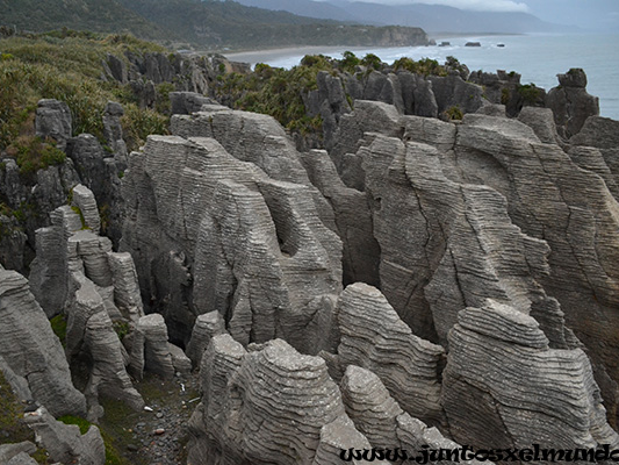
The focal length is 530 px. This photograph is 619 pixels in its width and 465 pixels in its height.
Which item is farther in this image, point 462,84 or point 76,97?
point 462,84

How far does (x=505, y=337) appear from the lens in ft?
35.7

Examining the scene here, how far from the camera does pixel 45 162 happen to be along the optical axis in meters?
26.9

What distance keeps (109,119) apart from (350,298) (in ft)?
85.4

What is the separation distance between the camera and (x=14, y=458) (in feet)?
30.9

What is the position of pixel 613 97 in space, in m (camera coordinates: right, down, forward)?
(29.23, -13.00, 50.68)

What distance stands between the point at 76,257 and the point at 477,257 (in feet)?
41.6

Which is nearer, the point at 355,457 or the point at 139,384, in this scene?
the point at 355,457

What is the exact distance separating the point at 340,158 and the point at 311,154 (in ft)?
17.6

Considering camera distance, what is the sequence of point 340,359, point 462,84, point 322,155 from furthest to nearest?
point 462,84 > point 322,155 > point 340,359

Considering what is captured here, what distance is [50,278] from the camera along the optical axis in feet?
64.3

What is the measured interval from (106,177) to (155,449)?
58.3ft

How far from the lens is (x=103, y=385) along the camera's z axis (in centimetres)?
1534

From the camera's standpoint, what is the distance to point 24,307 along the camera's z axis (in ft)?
44.2

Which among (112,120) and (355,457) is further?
(112,120)

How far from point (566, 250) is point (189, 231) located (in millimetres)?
12443

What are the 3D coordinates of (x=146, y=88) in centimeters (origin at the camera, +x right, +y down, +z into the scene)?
(-1854, -1636, 6048)

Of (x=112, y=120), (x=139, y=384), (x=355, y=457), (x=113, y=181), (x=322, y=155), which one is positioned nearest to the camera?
(x=355, y=457)

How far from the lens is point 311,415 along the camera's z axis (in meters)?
10.2

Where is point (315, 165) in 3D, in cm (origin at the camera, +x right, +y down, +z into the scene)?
(23, -266, 2108)

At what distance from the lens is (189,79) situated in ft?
253

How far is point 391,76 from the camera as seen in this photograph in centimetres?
4468

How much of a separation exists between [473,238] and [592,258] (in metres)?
4.27
